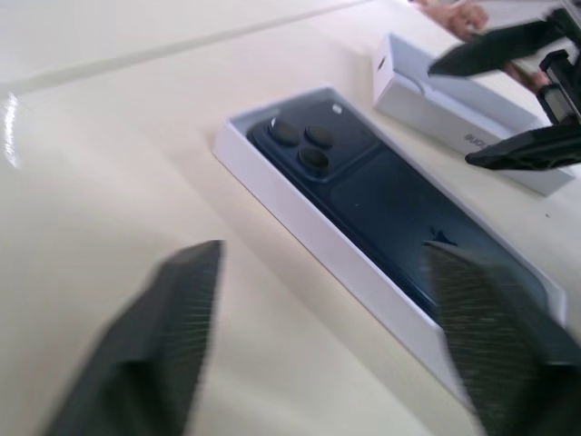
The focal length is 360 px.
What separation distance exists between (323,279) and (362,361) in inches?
1.43

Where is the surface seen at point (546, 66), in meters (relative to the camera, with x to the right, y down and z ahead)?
(0.152, -0.092, 0.210)

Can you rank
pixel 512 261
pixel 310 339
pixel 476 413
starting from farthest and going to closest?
pixel 512 261, pixel 310 339, pixel 476 413

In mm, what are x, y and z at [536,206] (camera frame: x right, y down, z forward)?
(205, -12, 297)

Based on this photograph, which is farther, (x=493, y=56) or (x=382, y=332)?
(x=493, y=56)

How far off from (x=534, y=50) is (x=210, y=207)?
8.53 inches

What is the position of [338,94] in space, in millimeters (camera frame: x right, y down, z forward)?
(30, -79, 225)

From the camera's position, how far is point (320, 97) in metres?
0.211

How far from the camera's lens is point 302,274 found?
0.498 ft

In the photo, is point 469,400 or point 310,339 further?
point 310,339

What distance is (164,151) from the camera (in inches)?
6.45

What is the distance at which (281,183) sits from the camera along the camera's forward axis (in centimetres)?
15.5

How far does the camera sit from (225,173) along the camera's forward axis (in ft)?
0.559

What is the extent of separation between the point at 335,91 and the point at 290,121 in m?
0.062

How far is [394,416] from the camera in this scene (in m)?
0.127

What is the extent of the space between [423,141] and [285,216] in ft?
0.583

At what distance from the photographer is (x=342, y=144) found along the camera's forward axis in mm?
189

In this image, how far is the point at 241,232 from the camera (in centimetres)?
15.3

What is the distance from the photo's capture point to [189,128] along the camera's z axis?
181 mm

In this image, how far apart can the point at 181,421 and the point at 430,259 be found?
7.2 centimetres

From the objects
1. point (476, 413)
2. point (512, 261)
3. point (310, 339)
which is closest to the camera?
point (476, 413)

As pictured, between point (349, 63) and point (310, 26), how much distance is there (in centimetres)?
5.6
